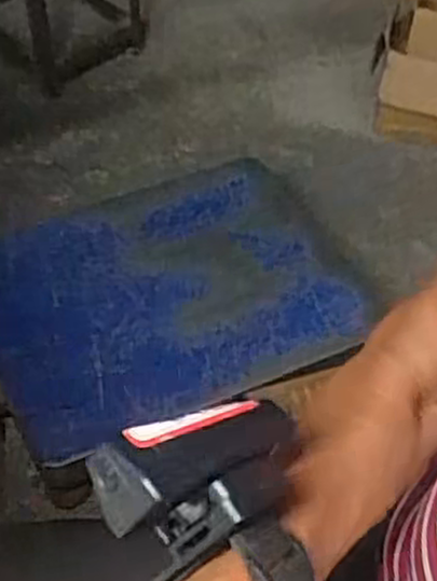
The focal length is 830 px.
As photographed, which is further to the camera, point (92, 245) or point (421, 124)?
point (421, 124)

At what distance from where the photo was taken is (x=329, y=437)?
13.29 inches

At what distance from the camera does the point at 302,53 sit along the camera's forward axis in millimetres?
1776

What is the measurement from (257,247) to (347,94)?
537 millimetres

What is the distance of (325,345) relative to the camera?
111.4cm

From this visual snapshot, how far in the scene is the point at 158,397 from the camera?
1041 millimetres

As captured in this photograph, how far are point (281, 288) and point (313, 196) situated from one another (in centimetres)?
32.5

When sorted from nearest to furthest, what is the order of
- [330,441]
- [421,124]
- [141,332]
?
[330,441]
[141,332]
[421,124]

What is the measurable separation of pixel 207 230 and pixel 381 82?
0.448 m

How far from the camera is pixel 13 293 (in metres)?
1.123

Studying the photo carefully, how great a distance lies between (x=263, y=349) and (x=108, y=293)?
8.91 inches

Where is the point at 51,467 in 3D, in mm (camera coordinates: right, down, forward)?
(-201, 214, 997)

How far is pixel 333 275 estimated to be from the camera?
1.224 metres

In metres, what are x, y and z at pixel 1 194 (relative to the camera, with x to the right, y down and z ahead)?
(-0.356, -0.153, 1.431)

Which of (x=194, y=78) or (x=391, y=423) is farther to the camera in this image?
(x=194, y=78)

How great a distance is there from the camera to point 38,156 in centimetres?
156.0

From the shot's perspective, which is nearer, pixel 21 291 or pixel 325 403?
pixel 325 403

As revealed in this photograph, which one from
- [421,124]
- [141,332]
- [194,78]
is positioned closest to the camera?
[141,332]

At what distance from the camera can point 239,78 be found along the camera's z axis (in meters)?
1.729

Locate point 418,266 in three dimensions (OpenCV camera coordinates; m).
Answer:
(0.343, -0.039, 1.422)

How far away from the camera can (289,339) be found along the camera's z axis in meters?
1.119

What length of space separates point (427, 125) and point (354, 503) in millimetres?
1350

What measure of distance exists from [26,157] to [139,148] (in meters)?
0.209
